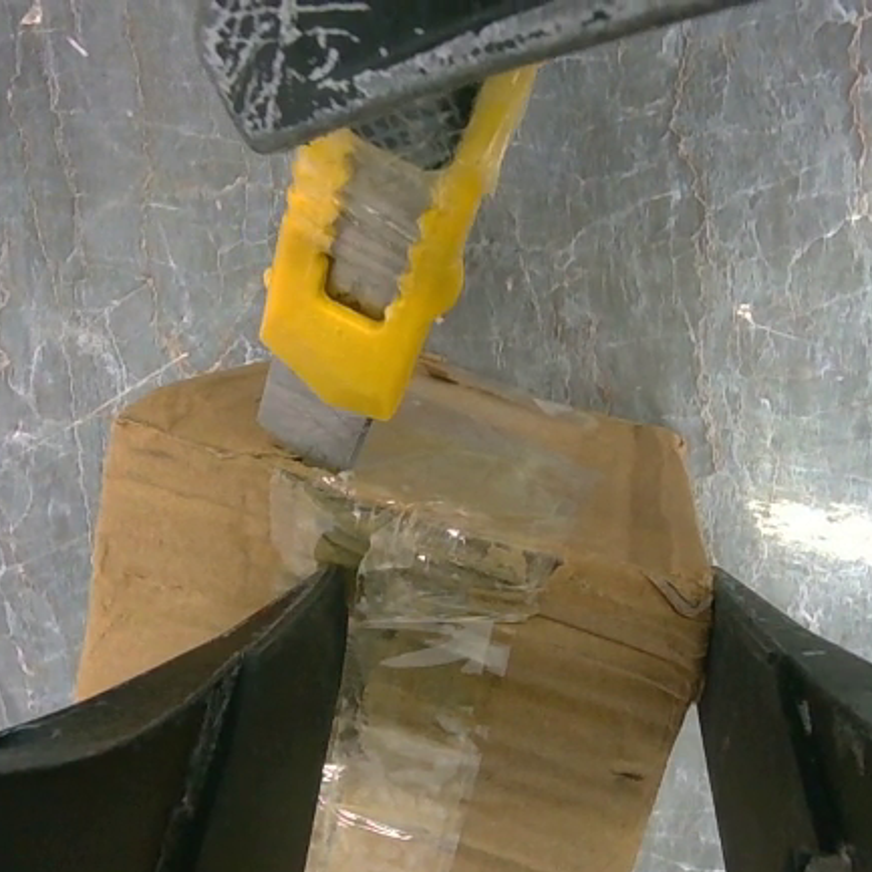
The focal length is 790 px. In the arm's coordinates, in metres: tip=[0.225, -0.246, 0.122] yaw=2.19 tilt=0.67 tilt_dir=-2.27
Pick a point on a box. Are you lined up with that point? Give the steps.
Box: at (528, 629)
Spot straight below the gripper: (516, 585)
Error right in the image ≈ 0.005 m
Error up in the image ≈ -0.002 m
Image right, in the arm's axes = (cos(yaw), sin(yaw)) = (cos(2.19), sin(2.19)) = (-0.580, 0.814)
Image up, in the arm's axes = (-sin(yaw), cos(yaw)) = (-0.814, -0.580)
Move = error right · image right + error up · image up = 0.005 · (-0.580, 0.814) + (-0.002) · (-0.814, -0.580) = (-0.001, 0.005) m
New position = tip + move = (0.225, -0.246) + (-0.001, 0.005) = (0.224, -0.241) m
Distance to move = √((-0.001)² + 0.005²) = 0.005 m
Lined up (within 0.02 m)? 0.005 < 0.02, so yes
